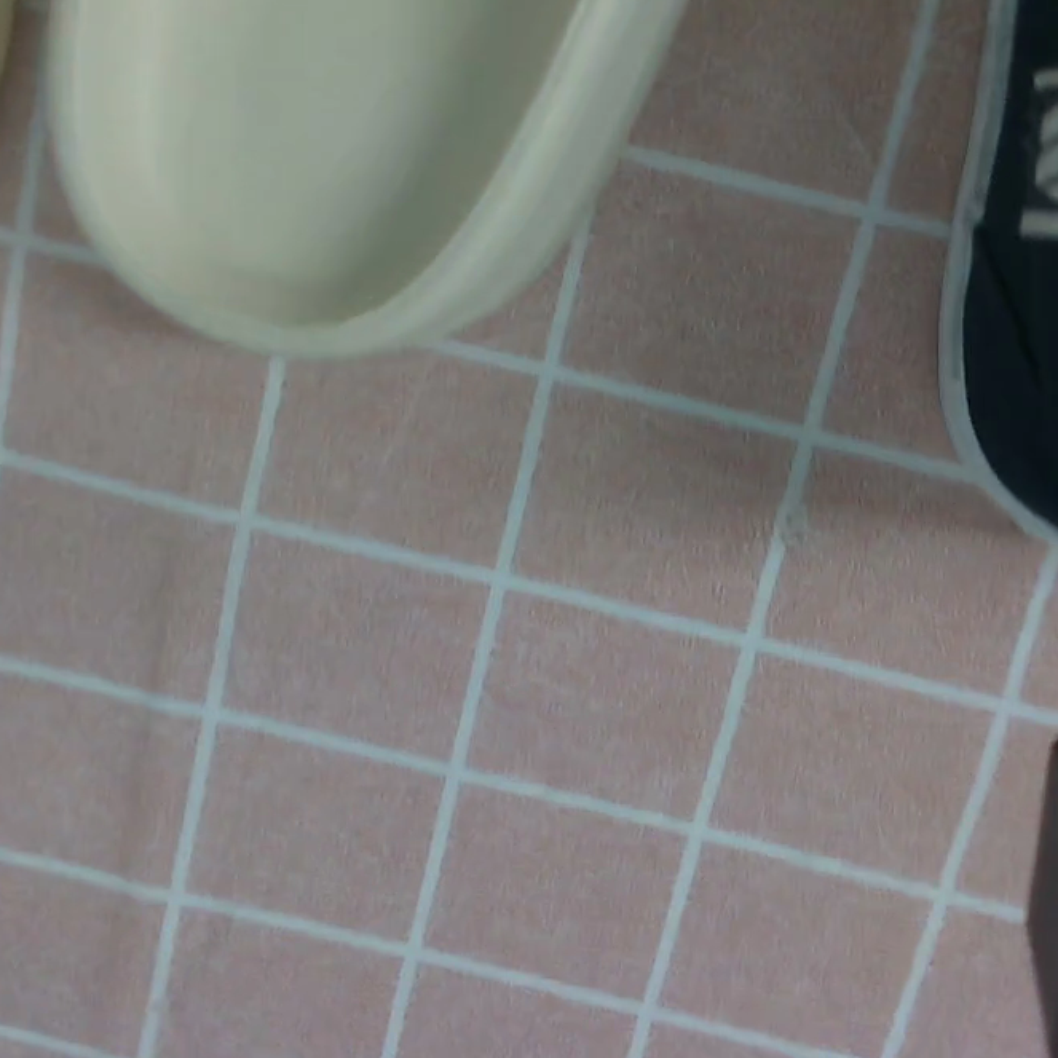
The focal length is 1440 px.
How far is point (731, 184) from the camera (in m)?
0.260
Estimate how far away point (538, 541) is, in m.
0.277
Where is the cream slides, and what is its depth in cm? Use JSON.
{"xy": [315, 101], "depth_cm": 24.4}
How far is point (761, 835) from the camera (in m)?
0.286
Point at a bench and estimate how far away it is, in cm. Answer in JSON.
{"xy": [315, 675], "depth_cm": 28.6}
